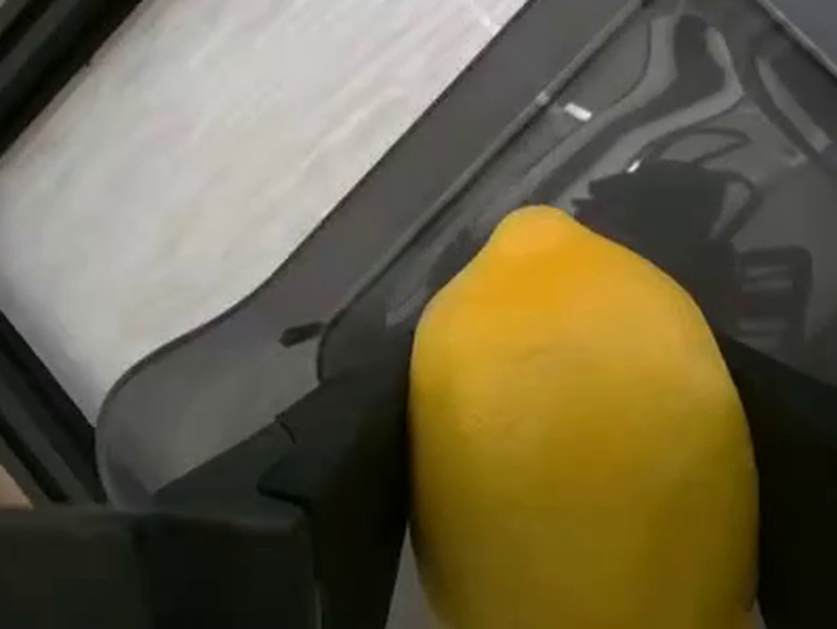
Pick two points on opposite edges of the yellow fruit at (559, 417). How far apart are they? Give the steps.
True size ≈ 4.3 cm
Opposite edges: (411, 417), (743, 417)
Size in the image = 743 − 411 = 332 px
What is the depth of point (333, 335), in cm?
22.5
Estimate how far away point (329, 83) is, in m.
0.221
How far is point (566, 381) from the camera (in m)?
0.083
